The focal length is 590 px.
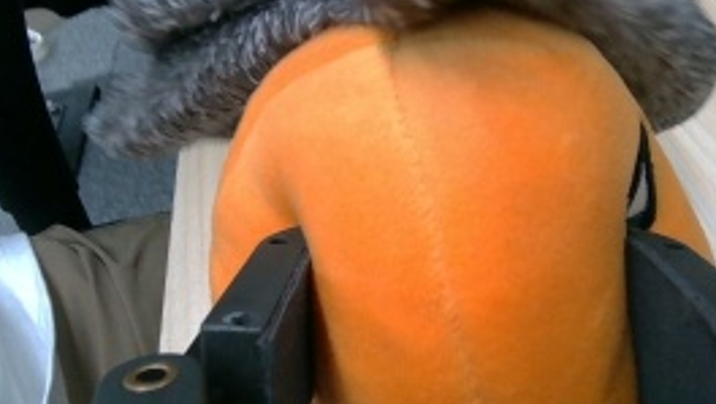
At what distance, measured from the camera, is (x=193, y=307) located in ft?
0.743

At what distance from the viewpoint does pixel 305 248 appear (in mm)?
90

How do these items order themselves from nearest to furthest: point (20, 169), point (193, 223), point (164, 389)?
point (164, 389)
point (193, 223)
point (20, 169)

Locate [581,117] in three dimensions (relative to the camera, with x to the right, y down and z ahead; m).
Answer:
(0.030, -0.011, 0.076)

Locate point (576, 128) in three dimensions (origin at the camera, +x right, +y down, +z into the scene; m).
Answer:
(0.029, -0.010, 0.076)

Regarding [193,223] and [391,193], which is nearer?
[391,193]

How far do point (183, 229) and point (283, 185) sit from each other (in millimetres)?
175

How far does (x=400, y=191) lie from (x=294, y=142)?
0.060 feet

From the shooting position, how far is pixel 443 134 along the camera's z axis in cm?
7.5

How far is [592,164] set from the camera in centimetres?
7.6

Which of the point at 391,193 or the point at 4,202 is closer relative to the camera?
the point at 391,193

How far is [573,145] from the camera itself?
0.247 ft

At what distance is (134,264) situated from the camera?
14.09 inches

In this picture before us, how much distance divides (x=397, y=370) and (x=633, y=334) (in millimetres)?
37

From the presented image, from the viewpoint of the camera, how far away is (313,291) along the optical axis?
8.6cm

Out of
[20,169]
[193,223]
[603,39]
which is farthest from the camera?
[20,169]

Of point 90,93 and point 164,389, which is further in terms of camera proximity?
point 90,93

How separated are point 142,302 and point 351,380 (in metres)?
0.292

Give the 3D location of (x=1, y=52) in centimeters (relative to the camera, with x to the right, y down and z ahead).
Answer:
(-23.5, -9.9, 41.5)

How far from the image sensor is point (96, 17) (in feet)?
5.454

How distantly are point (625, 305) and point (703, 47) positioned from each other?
0.056 meters

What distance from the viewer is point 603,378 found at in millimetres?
77

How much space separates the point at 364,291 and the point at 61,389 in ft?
0.938
